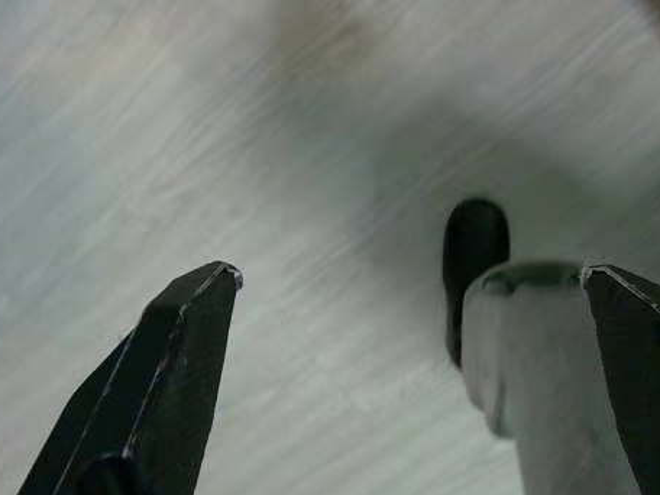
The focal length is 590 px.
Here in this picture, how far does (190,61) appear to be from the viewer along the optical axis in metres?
0.662

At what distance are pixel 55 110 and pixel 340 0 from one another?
359 mm

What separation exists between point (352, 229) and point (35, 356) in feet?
1.445

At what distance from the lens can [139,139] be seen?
693 mm

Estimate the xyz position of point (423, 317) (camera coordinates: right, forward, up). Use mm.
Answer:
(107, 675, -80)

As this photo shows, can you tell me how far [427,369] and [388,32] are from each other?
1.255 ft

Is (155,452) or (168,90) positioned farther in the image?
(168,90)

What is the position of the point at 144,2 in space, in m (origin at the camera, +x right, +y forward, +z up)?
(-0.208, 0.657, 0.274)

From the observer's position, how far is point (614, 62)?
576 millimetres

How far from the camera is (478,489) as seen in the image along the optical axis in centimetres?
70.5

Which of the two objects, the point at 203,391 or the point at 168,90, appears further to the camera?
the point at 168,90

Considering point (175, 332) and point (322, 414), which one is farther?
point (322, 414)

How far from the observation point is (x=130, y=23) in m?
0.665

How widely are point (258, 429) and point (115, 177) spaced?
0.347 metres

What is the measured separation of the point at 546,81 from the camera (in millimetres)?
598

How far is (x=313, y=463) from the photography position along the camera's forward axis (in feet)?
2.420

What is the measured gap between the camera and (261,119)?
66.1cm
